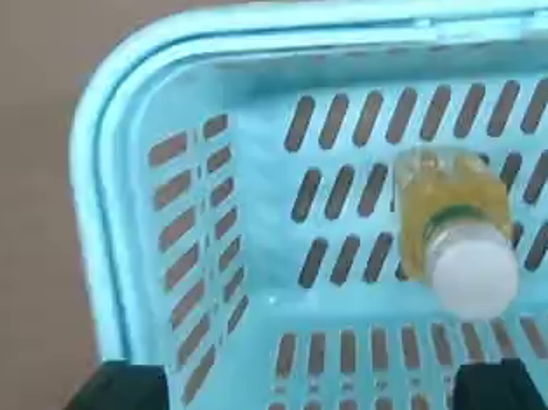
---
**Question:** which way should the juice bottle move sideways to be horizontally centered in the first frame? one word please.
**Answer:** left

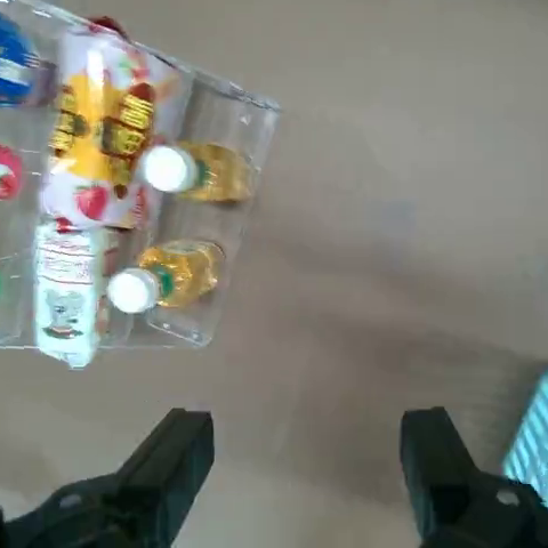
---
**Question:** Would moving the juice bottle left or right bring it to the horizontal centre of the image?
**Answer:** right

